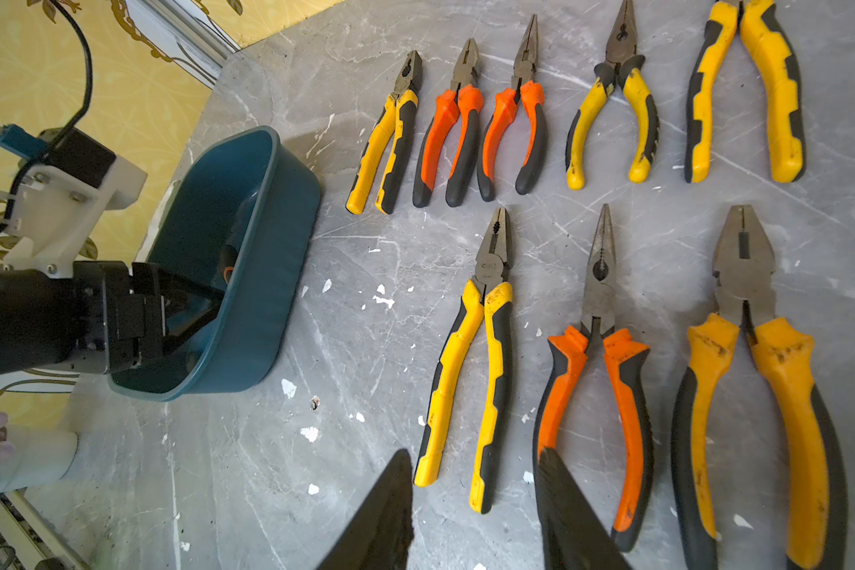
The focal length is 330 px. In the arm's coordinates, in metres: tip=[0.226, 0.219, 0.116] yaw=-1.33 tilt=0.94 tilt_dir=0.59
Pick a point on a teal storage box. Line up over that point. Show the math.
Teal storage box: at (261, 205)
Spot straight below the gripper: (553, 449)
Offset right in the image ≈ -0.215 m
Offset up in the image ≈ 0.171 m
Image right, in the arm's axes = (cos(yaw), sin(yaw)) = (cos(-1.33), sin(-1.33)) = (0.238, -0.971)
Image up, in the arm's axes = (-sin(yaw), cos(yaw)) = (0.971, 0.238)
Move = offset right × image right + offset up × image up = -0.215 × (0.238, -0.971) + 0.171 × (0.971, 0.238) = (0.115, 0.249) m
Target = tip + move = (0.226, 0.219) + (0.115, 0.249) = (0.341, 0.468) m
Length of the move = √(0.115² + 0.249²) = 0.274 m
Lined up already (within 0.02 m)? 0.274 ≥ 0.02, so no
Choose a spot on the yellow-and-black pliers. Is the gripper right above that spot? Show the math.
Yellow-and-black pliers: at (488, 293)
Spot straight below the gripper: (553, 449)
Offset right in the image ≈ -0.031 m
Offset up in the image ≈ 0.088 m
Image right, in the arm's axes = (cos(yaw), sin(yaw)) = (cos(-1.33), sin(-1.33)) = (0.238, -0.971)
Image up, in the arm's axes = (-sin(yaw), cos(yaw)) = (0.971, 0.238)
Move = offset right × image right + offset up × image up = -0.031 × (0.238, -0.971) + 0.088 × (0.971, 0.238) = (0.078, 0.051) m
Target = tip + move = (0.226, 0.219) + (0.078, 0.051) = (0.304, 0.270) m
Length of the move = √(0.078² + 0.051²) = 0.093 m
Lined up (within 0.02 m)? 0.093 ≥ 0.02, so no
